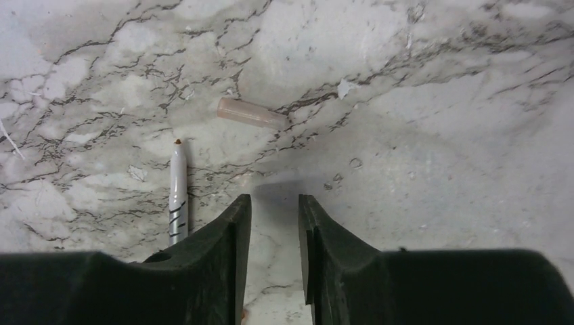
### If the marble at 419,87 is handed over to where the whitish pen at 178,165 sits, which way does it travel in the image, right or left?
Left.

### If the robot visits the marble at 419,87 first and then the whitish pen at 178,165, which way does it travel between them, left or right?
Left.

